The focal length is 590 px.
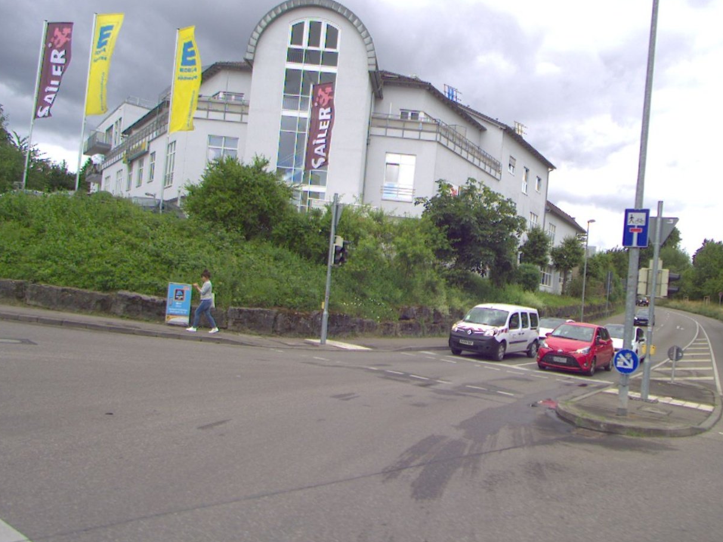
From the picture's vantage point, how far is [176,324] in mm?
16912

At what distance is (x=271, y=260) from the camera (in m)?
21.2

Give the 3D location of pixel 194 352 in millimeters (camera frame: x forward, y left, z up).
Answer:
(12737, 3437, -1638)

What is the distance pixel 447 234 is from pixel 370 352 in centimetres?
1382

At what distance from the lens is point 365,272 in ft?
73.3

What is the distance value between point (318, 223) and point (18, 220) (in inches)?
371

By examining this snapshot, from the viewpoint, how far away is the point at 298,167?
3650 centimetres

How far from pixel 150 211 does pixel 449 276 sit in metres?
15.0

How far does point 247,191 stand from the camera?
73.6 feet

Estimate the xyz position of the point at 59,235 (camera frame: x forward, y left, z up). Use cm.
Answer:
(1883, 888, 97)

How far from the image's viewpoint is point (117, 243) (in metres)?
18.1

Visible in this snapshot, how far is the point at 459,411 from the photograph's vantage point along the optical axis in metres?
8.86

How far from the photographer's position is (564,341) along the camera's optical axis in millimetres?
17204

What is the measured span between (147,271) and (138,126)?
4678cm

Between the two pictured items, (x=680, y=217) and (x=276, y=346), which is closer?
(x=680, y=217)

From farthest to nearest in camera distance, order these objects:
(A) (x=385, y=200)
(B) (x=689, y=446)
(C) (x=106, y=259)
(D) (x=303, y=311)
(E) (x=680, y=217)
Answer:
(A) (x=385, y=200) > (D) (x=303, y=311) > (C) (x=106, y=259) > (E) (x=680, y=217) > (B) (x=689, y=446)

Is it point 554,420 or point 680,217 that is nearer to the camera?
point 554,420

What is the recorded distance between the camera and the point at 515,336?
19.3 meters

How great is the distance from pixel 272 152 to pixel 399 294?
16598mm

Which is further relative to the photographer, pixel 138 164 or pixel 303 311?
pixel 138 164

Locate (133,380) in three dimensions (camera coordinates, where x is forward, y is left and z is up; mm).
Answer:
(8472, 3098, -1455)

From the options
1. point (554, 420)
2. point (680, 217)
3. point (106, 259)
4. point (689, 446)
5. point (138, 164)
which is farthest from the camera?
point (138, 164)

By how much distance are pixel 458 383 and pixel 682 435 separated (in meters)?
4.88
